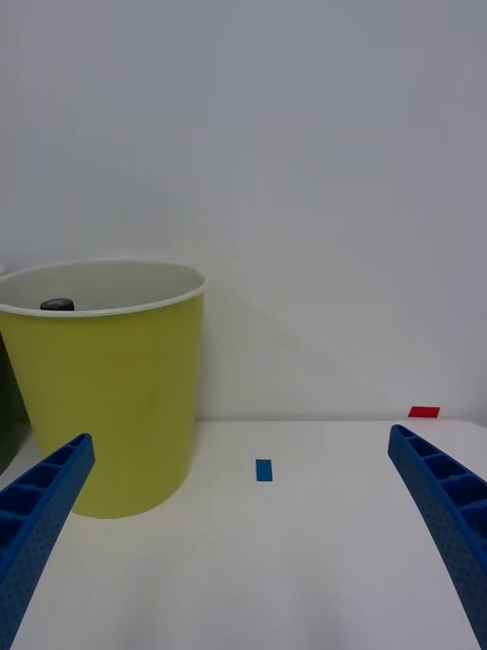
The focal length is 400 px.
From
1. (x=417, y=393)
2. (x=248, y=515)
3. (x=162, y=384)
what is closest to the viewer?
(x=162, y=384)

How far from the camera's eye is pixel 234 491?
1.453ft

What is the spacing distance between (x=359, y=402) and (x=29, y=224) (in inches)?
19.40

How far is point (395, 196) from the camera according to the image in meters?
0.471

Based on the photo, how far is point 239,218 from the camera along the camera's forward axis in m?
0.477

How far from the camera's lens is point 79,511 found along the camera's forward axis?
40.2 cm

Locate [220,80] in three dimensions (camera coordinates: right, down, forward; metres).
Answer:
(-0.020, -0.266, 0.425)

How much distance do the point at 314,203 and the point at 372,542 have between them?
36.8 centimetres

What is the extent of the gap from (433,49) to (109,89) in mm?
349

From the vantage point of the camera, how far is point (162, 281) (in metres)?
0.478

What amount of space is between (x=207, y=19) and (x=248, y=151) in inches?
5.21

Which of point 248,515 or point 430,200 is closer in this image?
point 248,515

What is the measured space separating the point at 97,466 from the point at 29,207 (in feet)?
1.010

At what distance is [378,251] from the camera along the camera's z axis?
494mm

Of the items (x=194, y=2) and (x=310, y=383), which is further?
(x=310, y=383)

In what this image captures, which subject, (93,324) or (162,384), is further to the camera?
(162,384)

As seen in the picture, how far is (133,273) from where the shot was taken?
48.5 cm

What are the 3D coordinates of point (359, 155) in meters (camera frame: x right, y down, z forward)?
(0.138, -0.197, 0.454)

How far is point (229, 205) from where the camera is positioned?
18.57 inches

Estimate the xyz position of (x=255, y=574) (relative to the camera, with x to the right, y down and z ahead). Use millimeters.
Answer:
(14, 217, 348)

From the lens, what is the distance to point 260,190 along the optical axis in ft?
1.528

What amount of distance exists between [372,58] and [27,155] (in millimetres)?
394

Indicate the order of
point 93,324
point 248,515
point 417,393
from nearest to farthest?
point 93,324
point 248,515
point 417,393
